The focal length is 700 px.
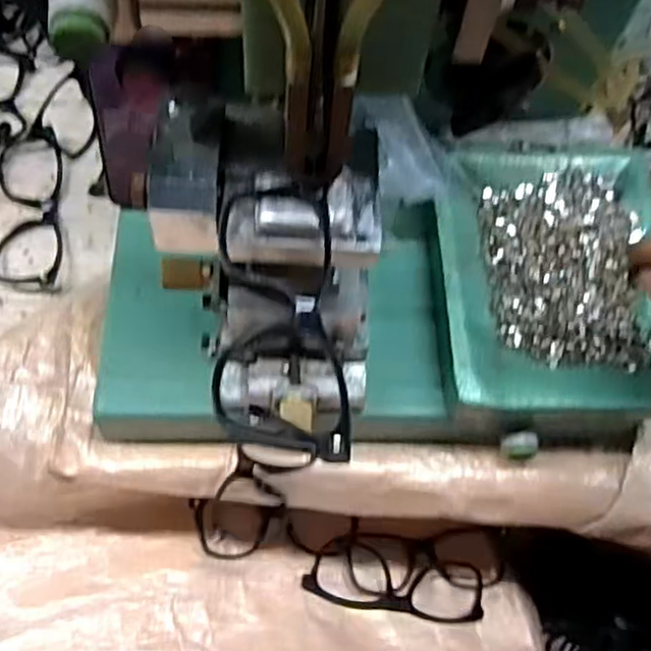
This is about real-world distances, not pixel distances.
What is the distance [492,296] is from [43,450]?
31.3 cm

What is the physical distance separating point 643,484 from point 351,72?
1.202 feet

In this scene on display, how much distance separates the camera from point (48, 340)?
48.8 centimetres

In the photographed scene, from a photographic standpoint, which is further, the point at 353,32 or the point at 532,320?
the point at 532,320

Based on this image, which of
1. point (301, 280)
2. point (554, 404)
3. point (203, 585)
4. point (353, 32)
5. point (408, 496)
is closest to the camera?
point (353, 32)

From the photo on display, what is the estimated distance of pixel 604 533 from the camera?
1.620ft

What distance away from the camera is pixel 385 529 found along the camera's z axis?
0.61 m

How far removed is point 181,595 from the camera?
20.78 inches

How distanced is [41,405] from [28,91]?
31.6 cm

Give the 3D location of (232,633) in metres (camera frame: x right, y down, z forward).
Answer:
(-0.070, 0.231, 0.526)

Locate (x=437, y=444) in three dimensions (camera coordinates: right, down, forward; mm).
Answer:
(77, 82, 483)

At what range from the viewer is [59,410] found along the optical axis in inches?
18.47

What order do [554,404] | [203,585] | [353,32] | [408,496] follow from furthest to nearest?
1. [203,585]
2. [408,496]
3. [554,404]
4. [353,32]

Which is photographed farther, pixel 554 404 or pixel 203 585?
pixel 203 585

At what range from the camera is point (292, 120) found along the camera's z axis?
28.1 centimetres

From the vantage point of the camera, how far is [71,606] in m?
0.51

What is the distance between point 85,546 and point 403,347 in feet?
0.97

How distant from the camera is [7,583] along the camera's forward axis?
0.54 meters

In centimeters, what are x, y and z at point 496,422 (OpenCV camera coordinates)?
(11.4, 6.5, 47.2)

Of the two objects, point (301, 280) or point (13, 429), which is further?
point (13, 429)

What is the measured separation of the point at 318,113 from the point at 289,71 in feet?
0.07

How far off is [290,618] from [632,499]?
267mm

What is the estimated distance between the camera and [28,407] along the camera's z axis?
46.6 centimetres
